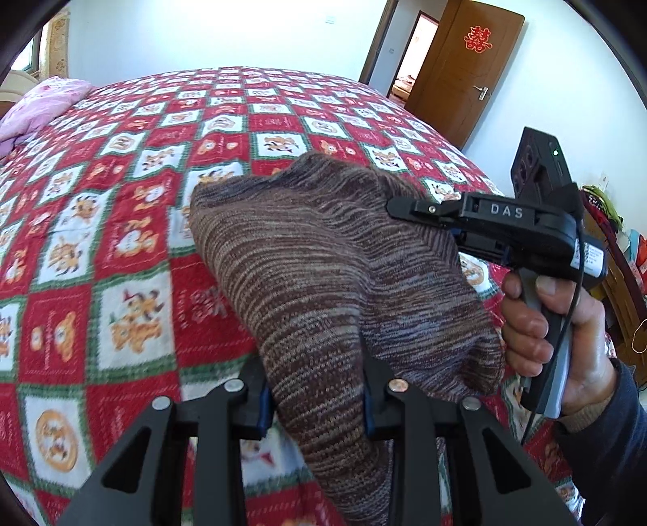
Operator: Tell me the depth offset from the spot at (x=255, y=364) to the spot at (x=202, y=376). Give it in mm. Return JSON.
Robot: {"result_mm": 44}
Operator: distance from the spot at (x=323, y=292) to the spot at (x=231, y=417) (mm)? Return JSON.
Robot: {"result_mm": 60}
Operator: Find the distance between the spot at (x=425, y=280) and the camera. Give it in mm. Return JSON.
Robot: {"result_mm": 148}
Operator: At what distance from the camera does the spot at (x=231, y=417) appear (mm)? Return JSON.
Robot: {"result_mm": 67}
